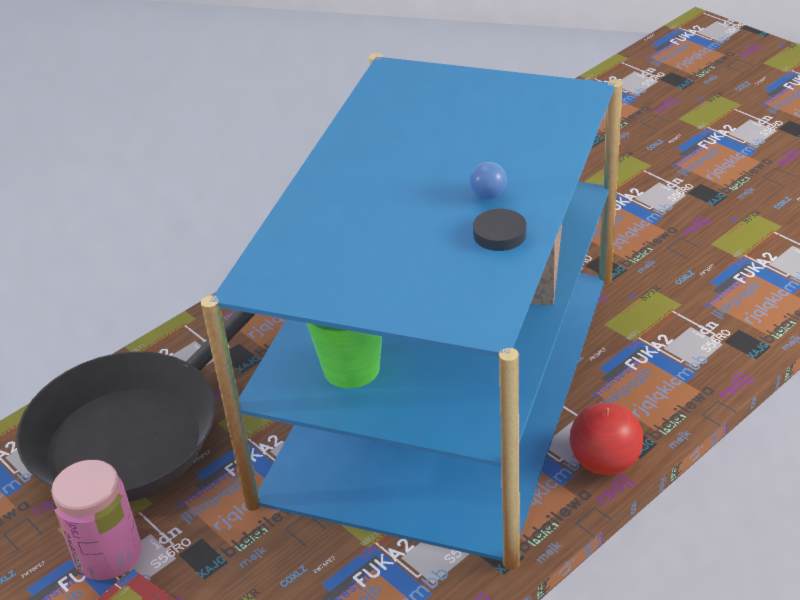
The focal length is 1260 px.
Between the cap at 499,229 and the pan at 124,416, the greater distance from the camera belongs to the pan.
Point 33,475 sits 4.8 feet from the camera.
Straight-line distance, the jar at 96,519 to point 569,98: 2.4 feet.
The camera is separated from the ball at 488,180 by 4.4 feet.
